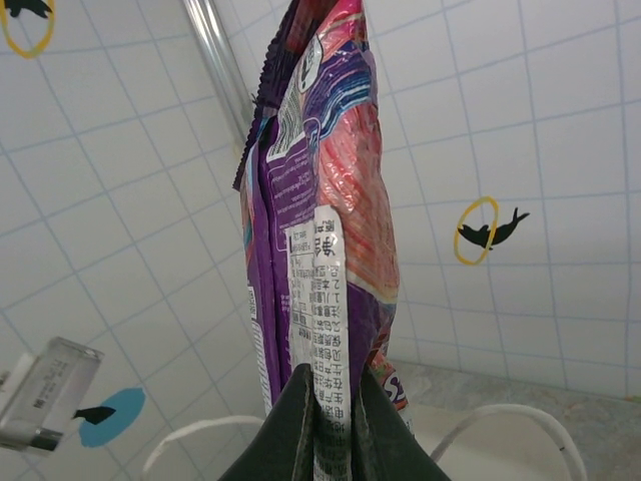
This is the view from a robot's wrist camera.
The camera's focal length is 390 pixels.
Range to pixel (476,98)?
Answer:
It's roughly 45.5 cm from the lens.
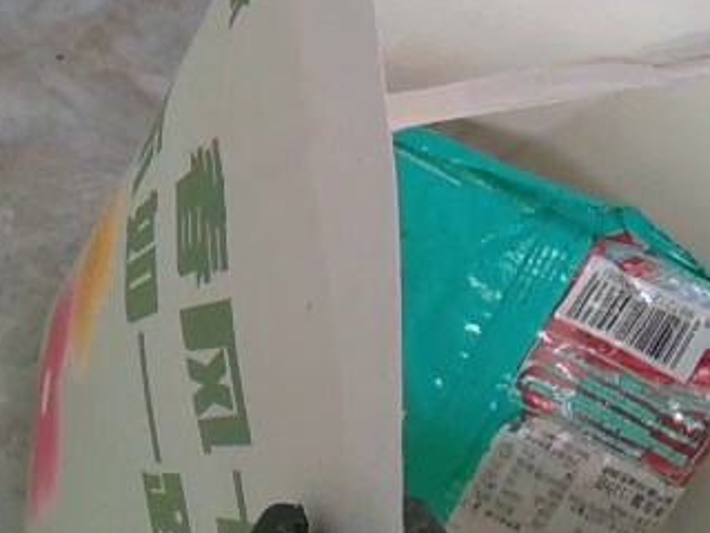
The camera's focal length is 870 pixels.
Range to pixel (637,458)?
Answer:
It's roughly 21.1 cm from the lens.
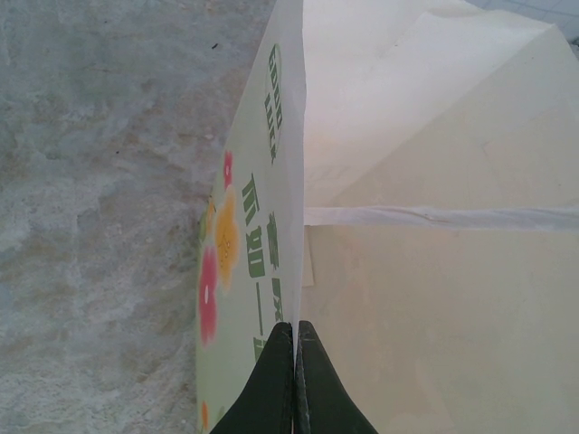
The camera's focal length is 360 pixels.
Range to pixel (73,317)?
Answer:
It's roughly 28.0 cm from the lens.
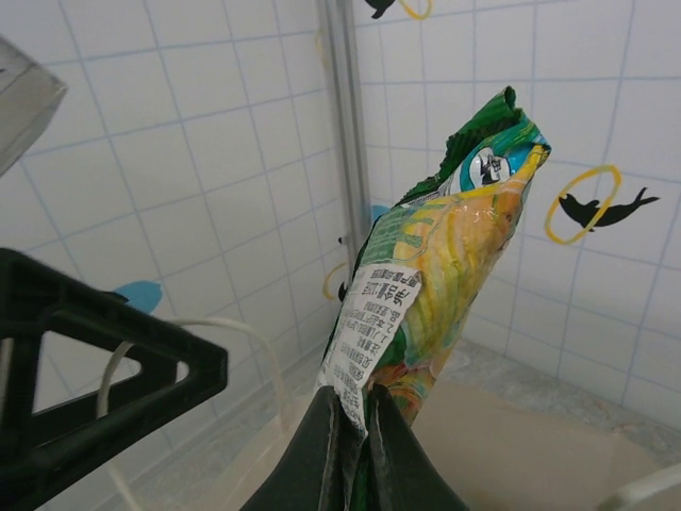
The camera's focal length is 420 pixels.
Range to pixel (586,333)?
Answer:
It's roughly 52.0 cm from the lens.
